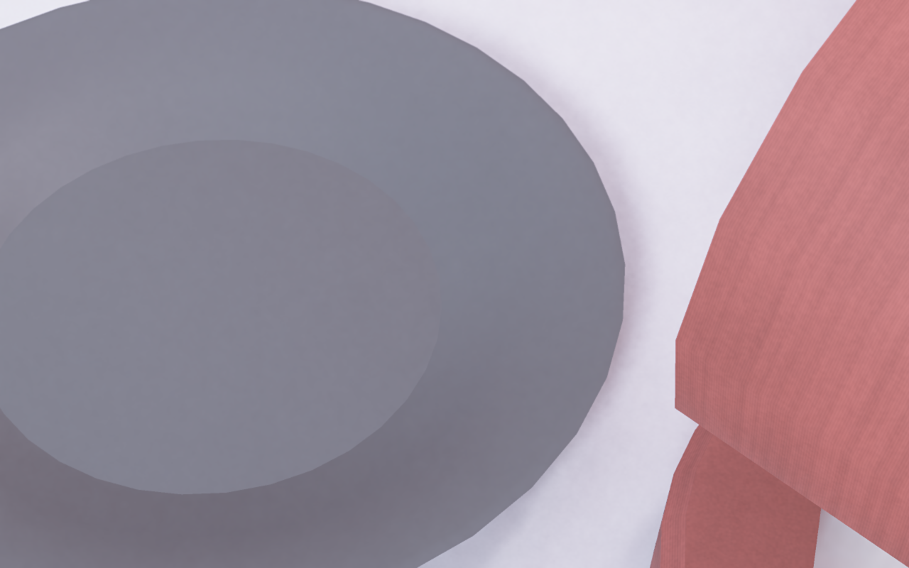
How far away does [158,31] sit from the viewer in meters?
0.403

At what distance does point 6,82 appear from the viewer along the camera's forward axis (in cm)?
38.9

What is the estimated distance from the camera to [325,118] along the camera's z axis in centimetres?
39.7

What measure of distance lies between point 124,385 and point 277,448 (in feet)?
0.126

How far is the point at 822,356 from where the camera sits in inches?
8.38

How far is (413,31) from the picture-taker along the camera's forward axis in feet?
1.314

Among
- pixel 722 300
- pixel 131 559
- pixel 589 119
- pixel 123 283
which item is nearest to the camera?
pixel 722 300

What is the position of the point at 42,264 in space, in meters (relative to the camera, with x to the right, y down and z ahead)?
(-0.097, -0.005, 0.367)

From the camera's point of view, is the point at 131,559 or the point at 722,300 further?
the point at 131,559

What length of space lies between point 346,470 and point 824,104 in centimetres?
15.5

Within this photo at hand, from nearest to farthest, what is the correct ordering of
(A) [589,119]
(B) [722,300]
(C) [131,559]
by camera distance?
1. (B) [722,300]
2. (C) [131,559]
3. (A) [589,119]

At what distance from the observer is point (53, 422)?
33.7 cm

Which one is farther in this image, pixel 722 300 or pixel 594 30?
pixel 594 30

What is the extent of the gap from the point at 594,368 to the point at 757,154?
0.124 meters

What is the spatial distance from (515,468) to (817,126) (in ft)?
0.416

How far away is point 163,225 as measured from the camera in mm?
376

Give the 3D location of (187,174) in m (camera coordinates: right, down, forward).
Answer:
(-0.066, -0.027, 0.388)

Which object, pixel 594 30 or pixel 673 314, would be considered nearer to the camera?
pixel 673 314

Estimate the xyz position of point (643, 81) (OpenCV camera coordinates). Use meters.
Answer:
(0.051, -0.055, 0.423)

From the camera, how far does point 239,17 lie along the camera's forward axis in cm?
40.6

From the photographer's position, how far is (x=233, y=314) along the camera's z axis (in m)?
0.359

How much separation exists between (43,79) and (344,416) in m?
0.124

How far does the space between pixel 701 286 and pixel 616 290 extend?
0.404ft
